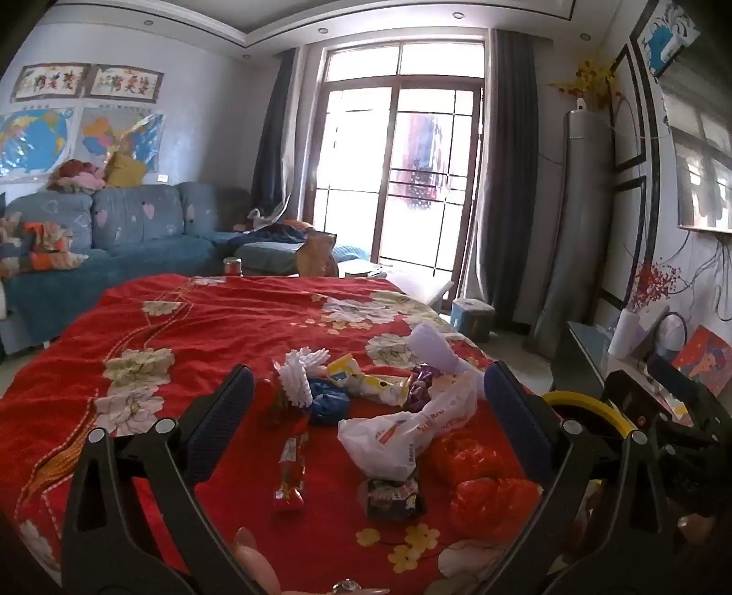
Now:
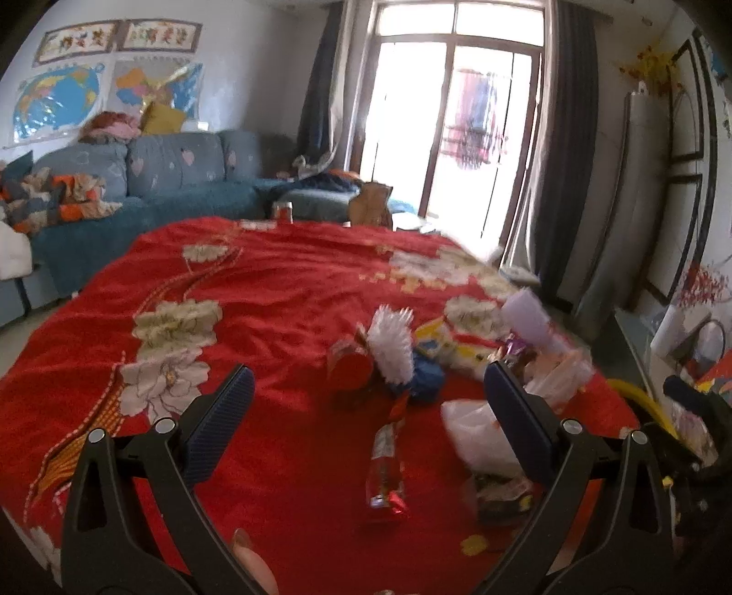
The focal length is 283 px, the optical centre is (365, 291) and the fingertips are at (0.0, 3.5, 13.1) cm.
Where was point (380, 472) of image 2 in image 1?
[283, 472]
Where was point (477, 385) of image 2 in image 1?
[384, 407]
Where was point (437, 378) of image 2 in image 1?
[342, 402]
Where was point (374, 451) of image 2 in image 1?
[281, 456]
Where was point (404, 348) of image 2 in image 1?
[305, 380]
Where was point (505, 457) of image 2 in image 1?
[392, 464]
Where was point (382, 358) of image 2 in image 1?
[289, 388]
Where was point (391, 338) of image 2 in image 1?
[296, 373]
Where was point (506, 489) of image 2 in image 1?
[398, 491]
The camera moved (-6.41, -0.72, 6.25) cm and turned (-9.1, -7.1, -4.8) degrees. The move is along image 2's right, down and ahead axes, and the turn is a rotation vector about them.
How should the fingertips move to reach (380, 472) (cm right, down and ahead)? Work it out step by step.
In image 1: (283, 472)
Lens distortion: too large to triangulate
Depth by eye ≈ 16.1 cm
Right of the camera ≈ 1.0 cm
Down from the camera ≈ 12.1 cm
From the fingertips = (right, down, depth) - fingertips = (1.0, 12.1, 16.1) - (0.0, 3.5, 13.1) = (1.0, 8.6, 3.0) cm
Between the fingers? no
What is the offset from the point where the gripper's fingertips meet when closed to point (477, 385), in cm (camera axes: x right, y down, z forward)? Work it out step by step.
In image 1: (384, 407)
Lens distortion: too large to triangulate
Depth by eye ≈ 27.1 cm
Right of the camera ≈ 11.9 cm
Down from the camera ≈ 10.0 cm
From the fingertips = (right, down, depth) - fingertips = (11.9, 10.0, 27.1) - (0.0, 3.5, 13.1) = (11.9, 6.5, 14.0) cm
Between the fingers? no
